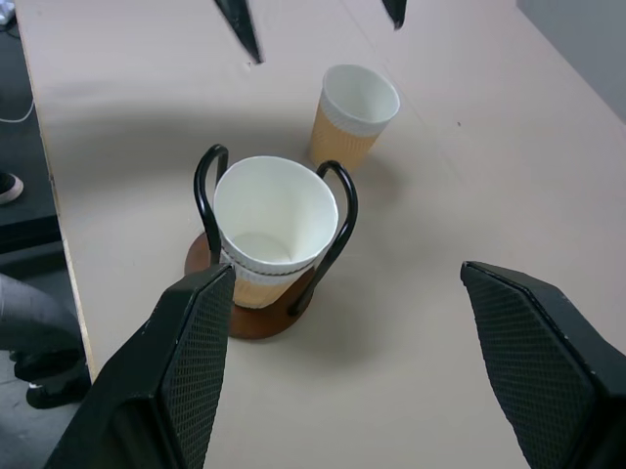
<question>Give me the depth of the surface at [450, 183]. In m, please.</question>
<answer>Somewhere near 0.437 meters.</answer>
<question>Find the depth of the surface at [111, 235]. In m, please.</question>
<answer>Somewhere near 0.305 meters.</answer>
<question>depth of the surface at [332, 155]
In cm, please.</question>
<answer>It's roughly 37.9 centimeters from the lens.</answer>
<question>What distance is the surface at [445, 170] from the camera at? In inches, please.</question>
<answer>Depth: 17.5 inches.</answer>
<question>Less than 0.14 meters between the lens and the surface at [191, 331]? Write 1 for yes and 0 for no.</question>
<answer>1</answer>
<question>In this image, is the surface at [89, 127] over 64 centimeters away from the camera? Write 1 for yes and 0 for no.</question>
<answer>0</answer>
